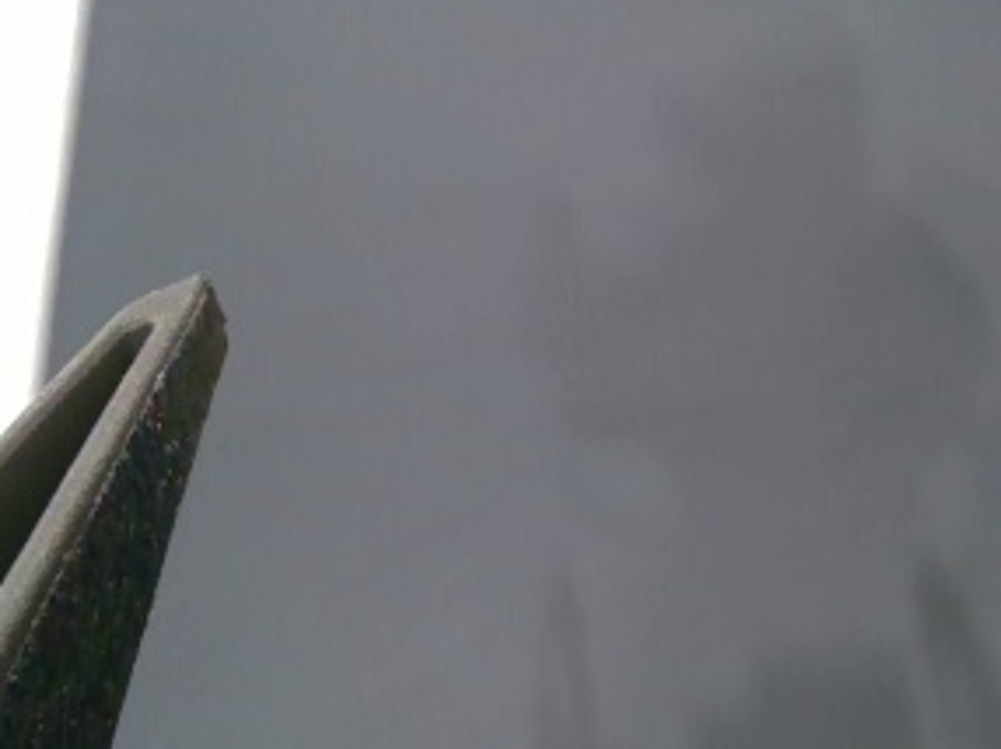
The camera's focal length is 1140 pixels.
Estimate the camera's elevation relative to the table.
0.325 m

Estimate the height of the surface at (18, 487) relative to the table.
0.244 m

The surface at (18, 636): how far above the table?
0.255 m

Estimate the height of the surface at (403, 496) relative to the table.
0.000 m

